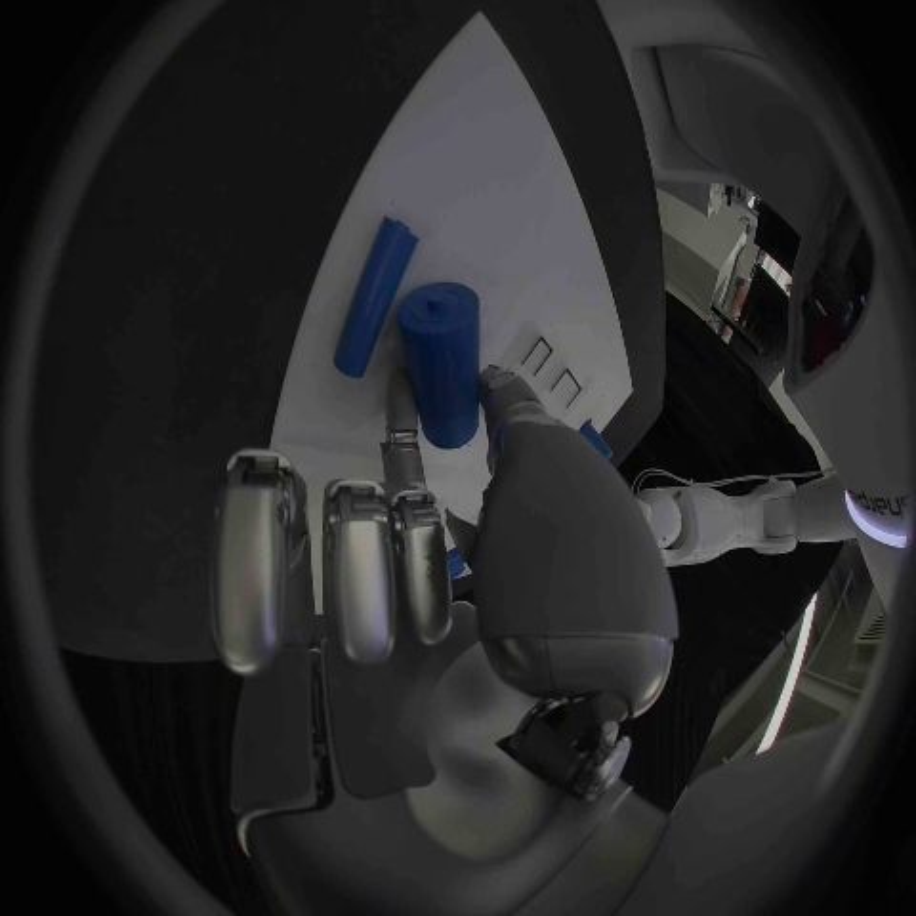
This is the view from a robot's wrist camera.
Let me know the length of the thinner blue peg at (373, 296).
Answer:
approximately 4.9cm
